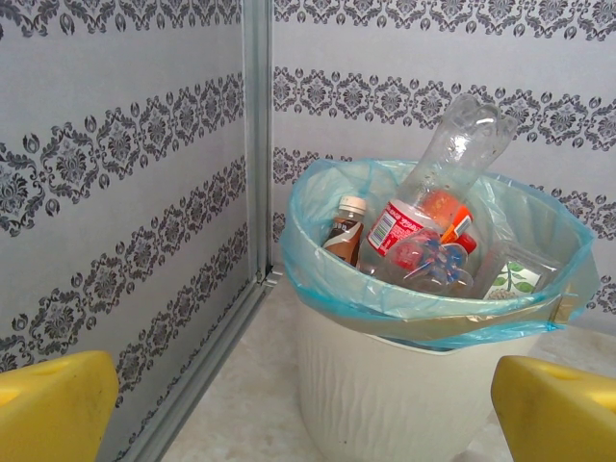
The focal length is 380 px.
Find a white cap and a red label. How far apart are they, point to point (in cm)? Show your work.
White cap: pixel (349, 202), depth ≈ 44.9 cm
Red label: pixel (395, 225), depth ≈ 35.7 cm
Offset across the image ≈ 4.3 cm
Depth offset = 44.9 − 35.7 = 9.2 cm
Distance = √(offset across the image² + depth offset²) = √(4.3² + 9.2²) = 10.2 cm
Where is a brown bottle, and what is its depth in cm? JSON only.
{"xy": [343, 241], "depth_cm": 43.8}
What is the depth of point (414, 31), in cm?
52.7
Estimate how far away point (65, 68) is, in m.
0.303
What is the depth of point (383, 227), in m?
0.366
